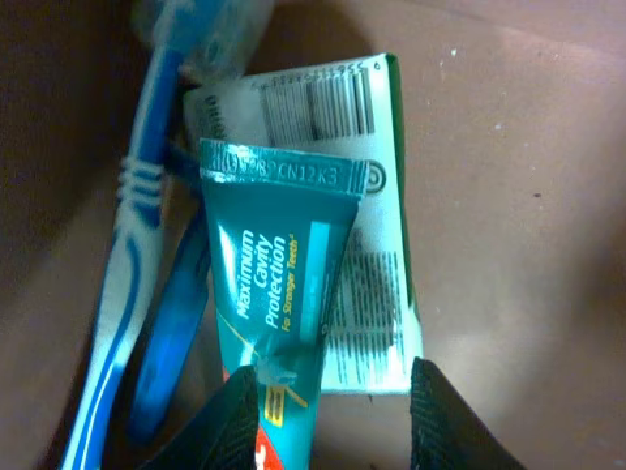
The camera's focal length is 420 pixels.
Measured sideways from the fingers, the position of the toothpaste tube at pixel <282, 195> is 0.7 cm to the left.
The three-part move needed to put the fingertips on the toothbrush at pixel <185, 18> is 2.6 cm to the left, 7.5 cm up and 2.0 cm forward.
In end-effector coordinates, the vertical delta from the gripper's pointing axis to the toothpaste tube at pixel <282, 195> is 4.1 cm up.
In camera coordinates, the toothpaste tube at pixel <282, 195> has a depth of 9.0 cm.
